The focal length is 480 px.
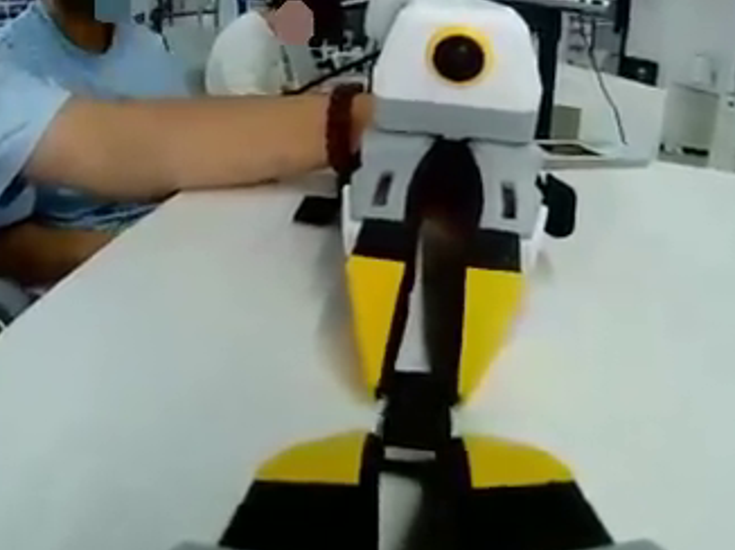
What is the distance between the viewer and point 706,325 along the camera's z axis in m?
0.19

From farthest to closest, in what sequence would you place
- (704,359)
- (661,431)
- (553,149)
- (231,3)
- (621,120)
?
(231,3)
(621,120)
(553,149)
(704,359)
(661,431)

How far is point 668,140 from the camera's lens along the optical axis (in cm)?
384.9

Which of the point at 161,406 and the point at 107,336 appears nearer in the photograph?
the point at 161,406

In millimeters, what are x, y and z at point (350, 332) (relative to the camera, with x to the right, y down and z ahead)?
(-7, 24, 194)

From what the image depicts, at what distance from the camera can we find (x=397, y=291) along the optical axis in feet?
0.56

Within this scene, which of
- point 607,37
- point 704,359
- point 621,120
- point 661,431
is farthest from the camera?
point 607,37

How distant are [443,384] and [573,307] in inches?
3.45

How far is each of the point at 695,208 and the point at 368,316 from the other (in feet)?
1.10

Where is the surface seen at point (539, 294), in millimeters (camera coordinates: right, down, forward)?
(83, 10, 220)

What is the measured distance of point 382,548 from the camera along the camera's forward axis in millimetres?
108

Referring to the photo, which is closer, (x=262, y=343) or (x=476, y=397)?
(x=476, y=397)

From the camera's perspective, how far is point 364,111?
1.042 feet

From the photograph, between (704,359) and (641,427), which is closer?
(641,427)

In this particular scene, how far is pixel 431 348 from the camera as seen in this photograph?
0.18 meters

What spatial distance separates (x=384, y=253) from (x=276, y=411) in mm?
70

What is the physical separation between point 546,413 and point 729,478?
0.07 meters

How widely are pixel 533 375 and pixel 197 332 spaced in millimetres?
135

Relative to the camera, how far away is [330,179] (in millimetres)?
375

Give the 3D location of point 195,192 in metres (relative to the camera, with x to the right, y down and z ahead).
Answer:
(-0.135, -0.061, 0.350)

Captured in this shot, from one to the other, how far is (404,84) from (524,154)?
0.216ft

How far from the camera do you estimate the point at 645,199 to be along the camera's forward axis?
350mm

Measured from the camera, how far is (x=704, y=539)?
94 mm
